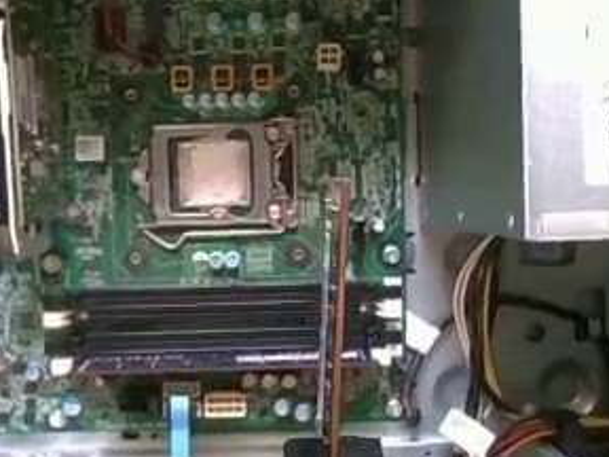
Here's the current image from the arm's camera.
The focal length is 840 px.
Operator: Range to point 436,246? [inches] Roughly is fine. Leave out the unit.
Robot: 16
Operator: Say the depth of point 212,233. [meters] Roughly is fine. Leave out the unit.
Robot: 0.38
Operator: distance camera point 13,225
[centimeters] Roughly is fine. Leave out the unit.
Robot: 31
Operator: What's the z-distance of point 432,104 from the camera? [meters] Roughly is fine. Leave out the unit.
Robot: 0.37
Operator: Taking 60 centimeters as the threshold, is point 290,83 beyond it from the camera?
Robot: nope
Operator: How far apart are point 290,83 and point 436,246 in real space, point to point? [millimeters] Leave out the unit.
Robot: 104
